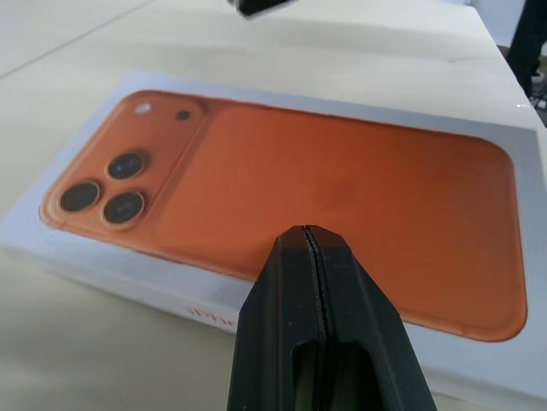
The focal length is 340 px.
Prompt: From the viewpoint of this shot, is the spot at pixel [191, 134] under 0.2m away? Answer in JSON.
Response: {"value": true}

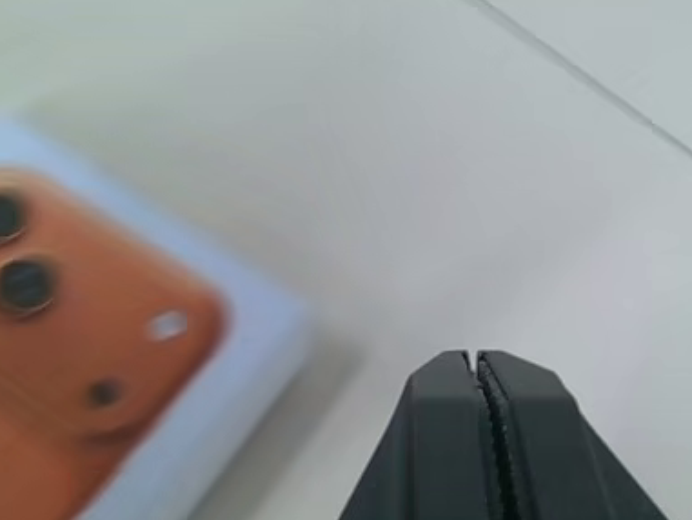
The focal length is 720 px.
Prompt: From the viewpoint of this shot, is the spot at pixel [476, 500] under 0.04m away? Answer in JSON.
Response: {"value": false}

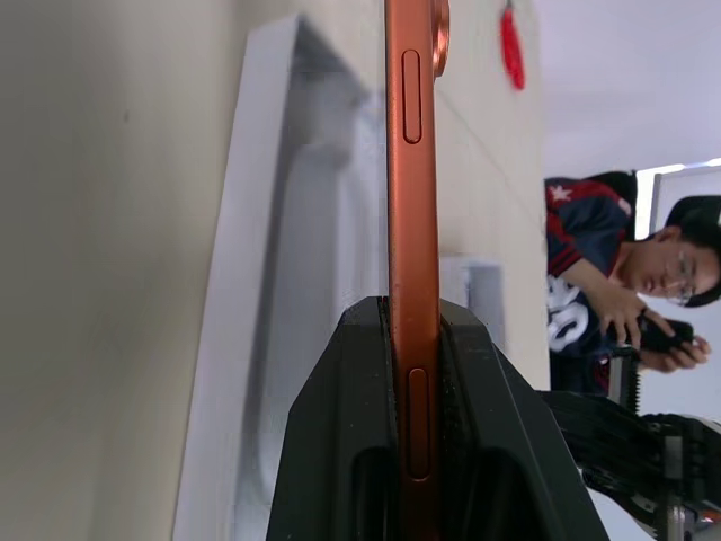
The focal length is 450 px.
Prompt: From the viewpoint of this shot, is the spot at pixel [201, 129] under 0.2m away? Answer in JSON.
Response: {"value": true}

